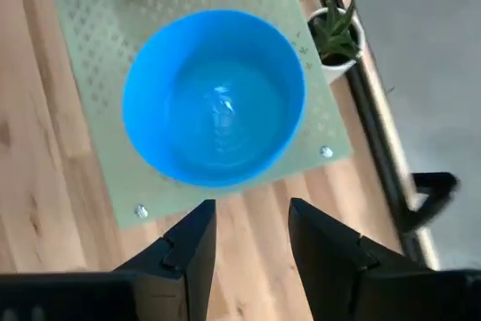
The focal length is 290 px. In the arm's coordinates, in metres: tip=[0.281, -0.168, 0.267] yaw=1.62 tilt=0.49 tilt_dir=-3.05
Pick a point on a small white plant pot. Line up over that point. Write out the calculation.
Small white plant pot: at (334, 71)
Going straight down, the gripper lands at: (240, 202)
Error right in the image ≈ 0.109 m
Error up in the image ≈ 0.153 m
Image right, in the arm's axes = (cos(yaw), sin(yaw)) = (cos(1.62), sin(1.62)) = (-0.049, 0.999)
Image up, in the arm's axes = (-sin(yaw), cos(yaw)) = (-0.999, -0.049)
Move = error right × image right + error up × image up = 0.109 × (-0.049, 0.999) + 0.153 × (-0.999, -0.049) = (-0.158, 0.101) m
Goal = tip + move = (0.281, -0.168) + (-0.158, 0.101) = (0.123, -0.067) m
Length of the move = √((-0.158)² + 0.101²) = 0.188 m
Lined up already (within 0.02 m)? 0.188 ≥ 0.02, so no
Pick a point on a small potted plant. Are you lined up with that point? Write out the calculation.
Small potted plant: at (336, 29)
Going straight down, the gripper lands at: (240, 202)
Error right in the image ≈ 0.106 m
Error up in the image ≈ 0.193 m
Image right, in the arm's axes = (cos(yaw), sin(yaw)) = (cos(1.62), sin(1.62)) = (-0.049, 0.999)
Image up, in the arm's axes = (-sin(yaw), cos(yaw)) = (-0.999, -0.049)
Move = error right × image right + error up × image up = 0.106 × (-0.049, 0.999) + 0.193 × (-0.999, -0.049) = (-0.198, 0.096) m
Goal = tip + move = (0.281, -0.168) + (-0.198, 0.096) = (0.083, -0.072) m
Length of the move = √((-0.198)² + 0.096²) = 0.220 m
Lined up (within 0.02 m)? 0.220 ≥ 0.02, so no
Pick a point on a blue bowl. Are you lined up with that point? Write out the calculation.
Blue bowl: at (214, 102)
Going straight down, the gripper lands at: (240, 202)
Error right in the image ≈ -0.026 m
Error up in the image ≈ 0.085 m
Image right, in the arm's axes = (cos(yaw), sin(yaw)) = (cos(1.62), sin(1.62)) = (-0.049, 0.999)
Image up, in the arm's axes = (-sin(yaw), cos(yaw)) = (-0.999, -0.049)
Move = error right × image right + error up × image up = -0.026 × (-0.049, 0.999) + 0.085 × (-0.999, -0.049) = (-0.084, -0.030) m
Goal = tip + move = (0.281, -0.168) + (-0.084, -0.030) = (0.197, -0.198) m
Length of the move = √((-0.084)² + (-0.030)²) = 0.089 m
Lined up (within 0.02 m)? 0.089 ≥ 0.02, so no
